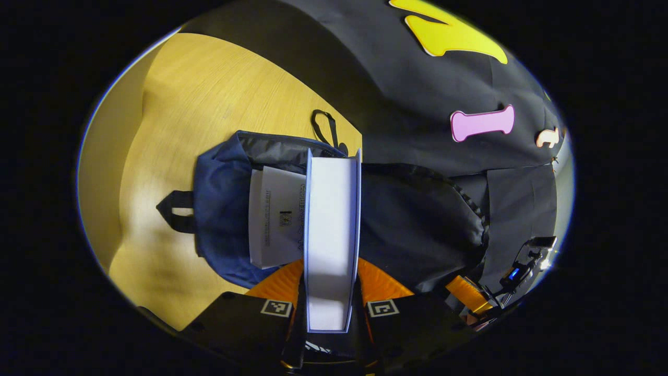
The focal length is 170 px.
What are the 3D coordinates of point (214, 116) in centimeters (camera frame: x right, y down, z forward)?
(-19.3, -13.7, 19.2)

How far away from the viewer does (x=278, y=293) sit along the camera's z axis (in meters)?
0.079

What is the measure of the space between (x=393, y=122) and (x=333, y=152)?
1.060 ft

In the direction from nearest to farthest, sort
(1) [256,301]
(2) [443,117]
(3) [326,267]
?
(1) [256,301]
(3) [326,267]
(2) [443,117]

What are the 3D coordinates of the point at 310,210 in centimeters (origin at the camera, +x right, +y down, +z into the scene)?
(-1.6, 1.6, 11.5)

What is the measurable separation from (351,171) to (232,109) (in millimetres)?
258

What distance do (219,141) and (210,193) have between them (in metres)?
0.099

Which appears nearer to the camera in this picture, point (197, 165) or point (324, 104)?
point (197, 165)

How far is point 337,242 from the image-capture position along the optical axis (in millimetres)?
110

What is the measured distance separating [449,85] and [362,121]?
0.332 meters

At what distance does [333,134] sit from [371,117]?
152 millimetres

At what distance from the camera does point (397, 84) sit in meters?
0.307

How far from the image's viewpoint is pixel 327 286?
0.345ft

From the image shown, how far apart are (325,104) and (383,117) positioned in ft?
0.618

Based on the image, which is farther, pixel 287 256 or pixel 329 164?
pixel 287 256

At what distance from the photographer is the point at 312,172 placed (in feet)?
0.389

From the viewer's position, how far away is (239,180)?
0.211 metres

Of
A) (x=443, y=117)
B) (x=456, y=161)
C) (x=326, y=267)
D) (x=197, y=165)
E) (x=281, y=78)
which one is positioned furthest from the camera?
(x=456, y=161)

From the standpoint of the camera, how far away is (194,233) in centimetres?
16.5

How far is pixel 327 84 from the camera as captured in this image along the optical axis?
360 millimetres

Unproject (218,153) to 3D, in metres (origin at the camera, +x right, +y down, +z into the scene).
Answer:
(-0.162, -0.059, 0.188)

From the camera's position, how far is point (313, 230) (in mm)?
112

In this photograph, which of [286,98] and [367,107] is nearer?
[286,98]
